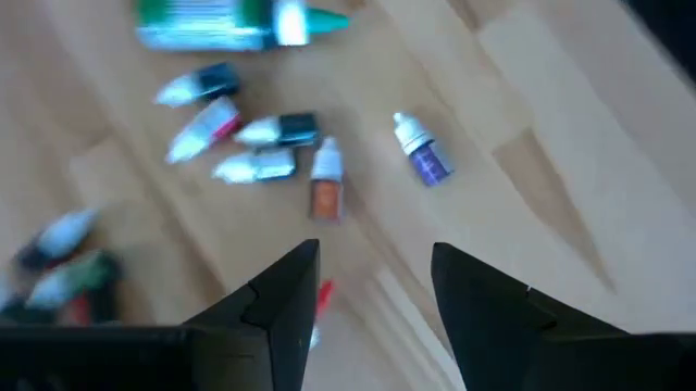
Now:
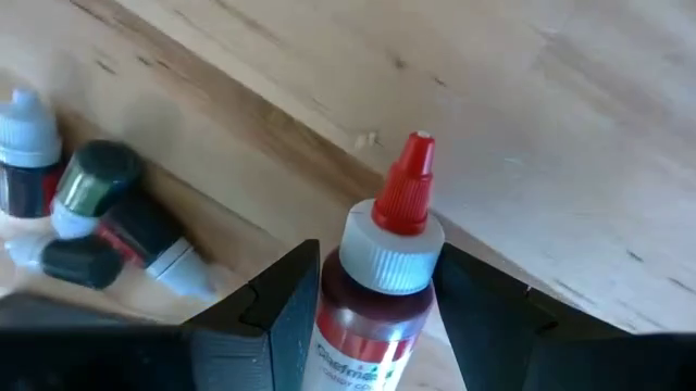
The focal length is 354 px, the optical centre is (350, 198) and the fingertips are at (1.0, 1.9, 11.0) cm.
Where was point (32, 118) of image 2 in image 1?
[83, 221]
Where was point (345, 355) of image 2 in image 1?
out of view
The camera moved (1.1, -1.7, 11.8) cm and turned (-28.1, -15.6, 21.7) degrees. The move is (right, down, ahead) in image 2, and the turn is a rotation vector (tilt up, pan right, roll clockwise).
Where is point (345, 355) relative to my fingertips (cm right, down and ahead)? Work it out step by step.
In image 1: out of view, so can't triangulate
Depth by eye ≈ 9.5 cm
Right of the camera = (x − centre x) × depth / focal length = (345 − 350) × 9.5 / 354 = -0.1 cm
Down from the camera = (y − centre y) × depth / focal length = (355 − 198) × 9.5 / 354 = 4.2 cm
From the fingertips = (right, down, depth) − fingertips = (-0.1, 4.2, 9.5) − (1.0, 1.9, 11.0) = (-1.1, 2.3, -1.5) cm
Between the fingers? maybe
